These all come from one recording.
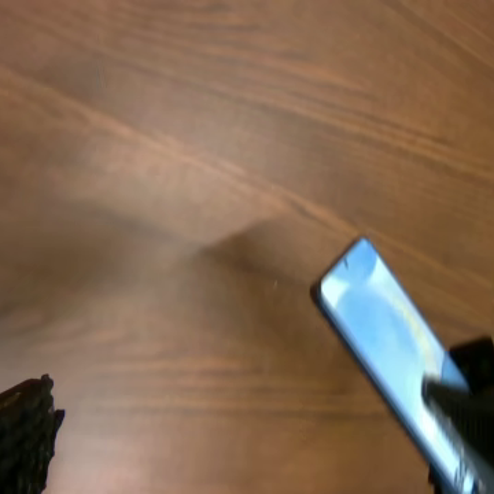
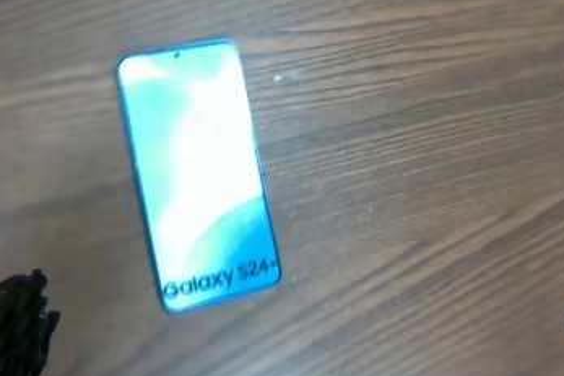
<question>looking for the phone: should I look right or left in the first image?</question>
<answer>right</answer>
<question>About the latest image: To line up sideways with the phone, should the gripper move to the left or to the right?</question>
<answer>left</answer>
